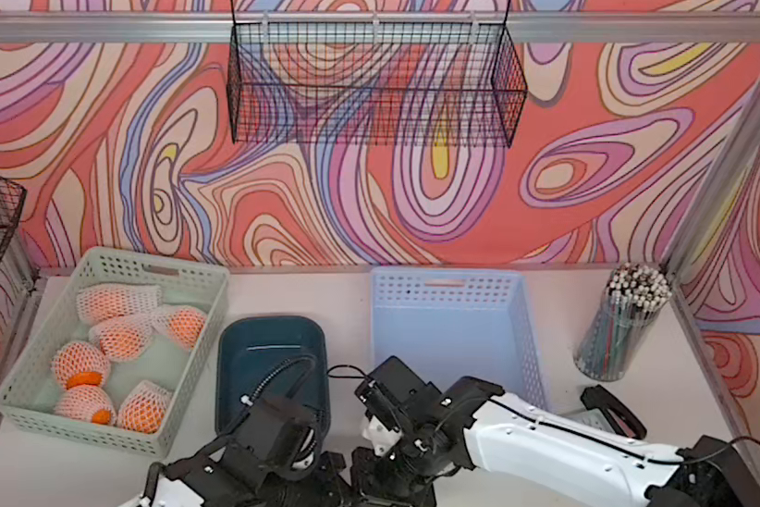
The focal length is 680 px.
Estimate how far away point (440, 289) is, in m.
1.139
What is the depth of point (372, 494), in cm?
75.9
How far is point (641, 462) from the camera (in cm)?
51.5
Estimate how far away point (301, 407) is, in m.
0.699
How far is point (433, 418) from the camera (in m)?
0.640
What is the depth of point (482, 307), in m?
1.154
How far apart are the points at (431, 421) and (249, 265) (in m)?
0.690
